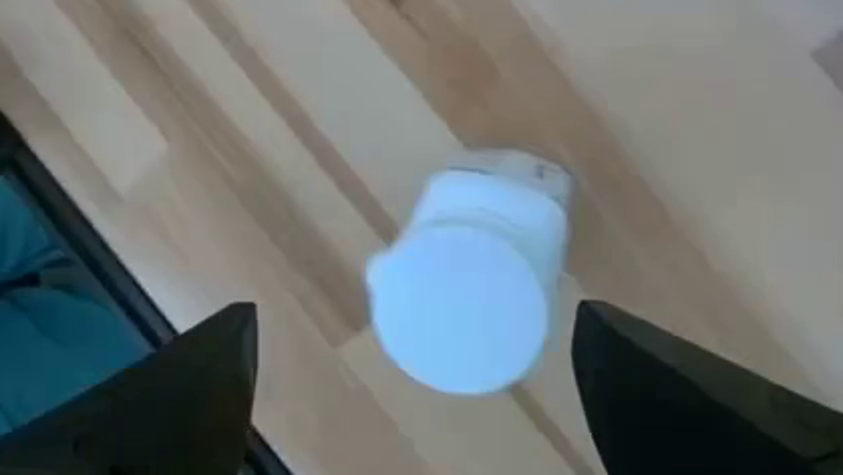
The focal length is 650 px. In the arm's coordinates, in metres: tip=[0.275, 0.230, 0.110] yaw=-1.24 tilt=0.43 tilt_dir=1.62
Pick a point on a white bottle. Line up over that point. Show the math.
White bottle: pixel (463, 278)
Going straight down, the gripper lands at: (460, 278)
Error right in the image: about 0.001 m
Error up in the image: about 0.000 m
Image right, in the arm's axes = (cos(yaw), sin(yaw)) = (cos(-1.24), sin(-1.24)) = (0.325, -0.946)
Image up, in the arm's axes = (-sin(yaw), cos(yaw)) = (0.946, 0.325)
Move = error right * image right + error up * image up = 0.001 * (0.325, -0.946) + 0.000 * (0.946, 0.325) = (0.000, -0.001) m
Target = tip + move = (0.275, 0.230) + (0.000, -0.001) = (0.275, 0.229) m
Distance to move = sqrt(0.000^2 + (-0.001)^2) = 0.001 m
Lined up before moving (within 0.02 m)? 0.001 < 0.02, so yes
